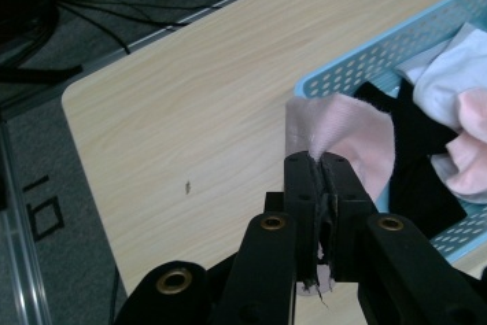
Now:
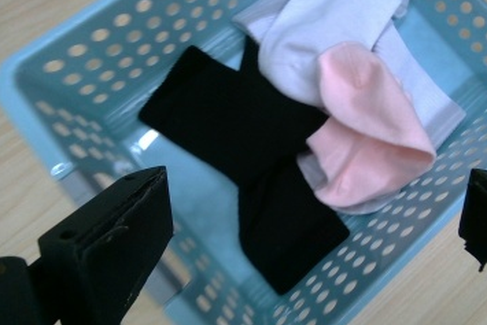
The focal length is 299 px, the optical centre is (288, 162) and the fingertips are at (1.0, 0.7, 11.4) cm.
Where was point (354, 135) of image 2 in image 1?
[479, 146]
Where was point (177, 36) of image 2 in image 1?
[364, 75]
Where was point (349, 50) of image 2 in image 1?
[480, 92]
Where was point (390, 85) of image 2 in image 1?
out of view
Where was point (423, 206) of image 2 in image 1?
out of view
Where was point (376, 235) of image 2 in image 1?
[484, 217]
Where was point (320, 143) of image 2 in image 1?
[454, 148]
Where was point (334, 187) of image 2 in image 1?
[459, 179]
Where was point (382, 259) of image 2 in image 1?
[485, 227]
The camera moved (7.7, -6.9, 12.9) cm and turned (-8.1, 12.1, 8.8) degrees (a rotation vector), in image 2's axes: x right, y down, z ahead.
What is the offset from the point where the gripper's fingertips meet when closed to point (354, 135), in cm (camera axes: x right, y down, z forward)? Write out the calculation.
Same point in image 1: (479, 146)
Lens distortion: small
Without the rotation = (479, 146) rotated by (8.1, -12.1, -8.8) degrees = (396, 84)
Parallax in y = 84 - 135 = -51 px
Pixels from centre = 84 - 162 = -78 px
Depth = (focal length · move down - pixels from centre · move ahead) / parallax = (299 · (-6.9) - (-78) · 12.9) / (-51) = (-2063.1 - (-1006.2)) / (-51) = -1056.9 / (-51) = 20.7 cm
Right of the camera = (x - centre x) · depth / focal length = (354 - 288) · 20.7 / 299 = 4.6 cm
Down from the camera = (y - centre y) · depth / focal length = (135 - 162) · 20.7 / 299 = -1.9 cm
From the fingertips = (right, down, depth) - fingertips = (4.6, -1.9, 20.7) - (1.0, 0.7, 11.4) = (3.6, -2.6, 9.3) cm
Between the fingers? no
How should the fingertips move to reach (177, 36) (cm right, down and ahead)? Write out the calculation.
Same point in image 1: (364, 75)
Lens distortion: small
Without the rotation = (364, 75) rotated by (8.1, -12.1, -8.8) degrees = (284, 24)
Parallax in x = 284 - 177 = 107 px
Pixels from centre = 284 - 288 = -4 px
Depth = (focal length · move right - pixels from centre · move ahead) / parallax = (299 · 7.7 - (-4) · 12.9) / 107 = (2302.3 - (-51.6)) / 107 = 2353.9 / 107 = 22.0 cm
Right of the camera = (x - centre x) · depth / focal length = (177 - 288) · 22.0 / 299 = -8.2 cm
Down from the camera = (y - centre y) · depth / focal length = (36 - 162) · 22.0 / 299 = -9.3 cm
From the fingertips = (right, down, depth) - fingertips = (-8.2, -9.3, 22.0) - (1.0, 0.7, 11.4) = (-9.2, -10.0, 10.6) cm
Between the fingers? no
